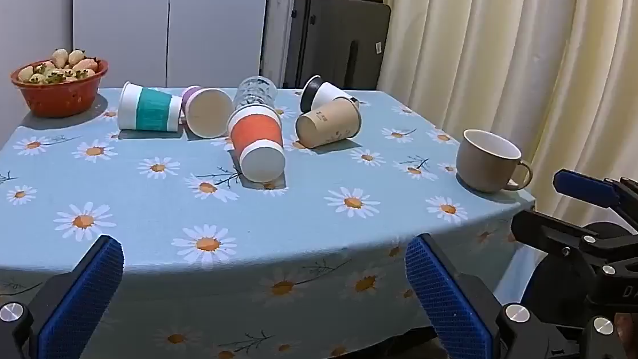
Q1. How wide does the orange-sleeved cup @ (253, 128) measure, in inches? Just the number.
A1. 2.3

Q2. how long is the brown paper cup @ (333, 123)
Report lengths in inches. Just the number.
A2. 4.1

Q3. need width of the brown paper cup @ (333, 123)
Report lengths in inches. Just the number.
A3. 2.2

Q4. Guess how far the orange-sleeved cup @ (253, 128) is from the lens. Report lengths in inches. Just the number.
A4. 17.4

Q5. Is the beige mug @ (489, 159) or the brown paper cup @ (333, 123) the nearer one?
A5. beige mug

